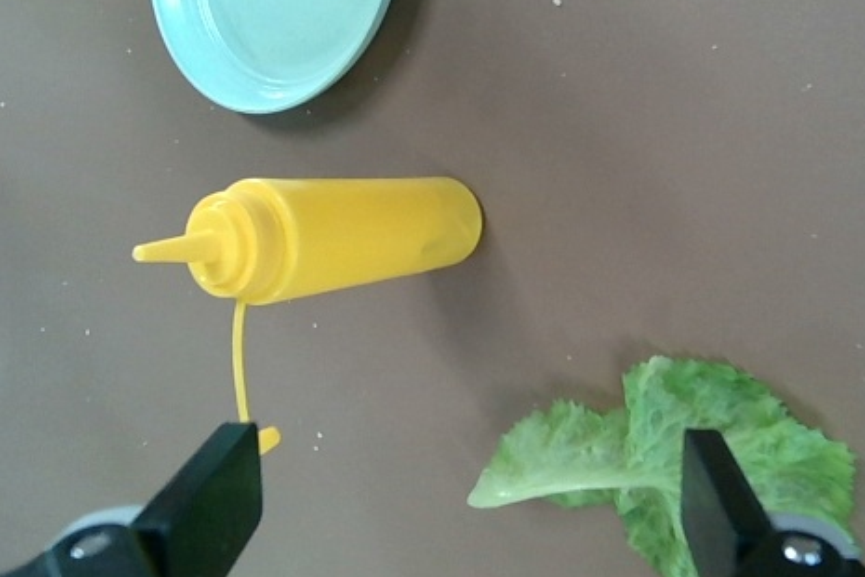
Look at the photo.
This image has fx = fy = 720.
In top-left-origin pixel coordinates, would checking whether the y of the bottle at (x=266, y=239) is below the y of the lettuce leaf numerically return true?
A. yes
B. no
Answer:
A
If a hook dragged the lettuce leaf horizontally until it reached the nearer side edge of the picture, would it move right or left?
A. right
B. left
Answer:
A
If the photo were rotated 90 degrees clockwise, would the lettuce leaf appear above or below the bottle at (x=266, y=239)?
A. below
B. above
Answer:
A
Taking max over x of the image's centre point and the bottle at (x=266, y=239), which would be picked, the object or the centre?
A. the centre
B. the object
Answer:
A
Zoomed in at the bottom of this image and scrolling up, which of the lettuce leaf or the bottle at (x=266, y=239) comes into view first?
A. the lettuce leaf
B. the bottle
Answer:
A
